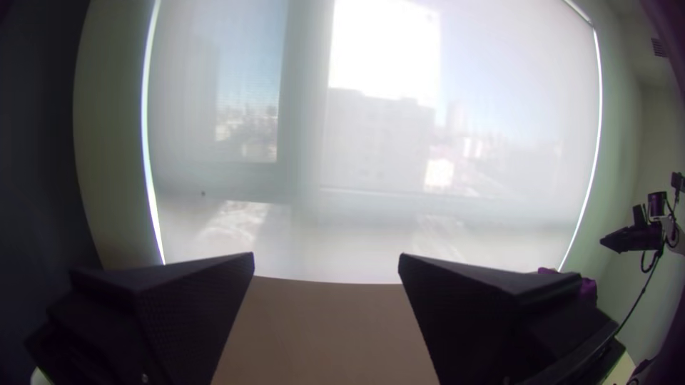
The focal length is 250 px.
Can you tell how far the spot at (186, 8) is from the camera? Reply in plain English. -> About 50.1 cm.
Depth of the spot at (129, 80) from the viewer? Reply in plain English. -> Roughly 57.5 cm.
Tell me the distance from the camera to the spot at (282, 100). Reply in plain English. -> 61.4 cm.
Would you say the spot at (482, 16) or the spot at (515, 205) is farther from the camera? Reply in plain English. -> The spot at (515, 205) is the more distant one.
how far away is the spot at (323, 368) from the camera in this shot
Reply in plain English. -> Close to 38.5 cm.
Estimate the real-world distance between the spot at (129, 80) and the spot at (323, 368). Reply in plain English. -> My estimate is 101.3 cm.
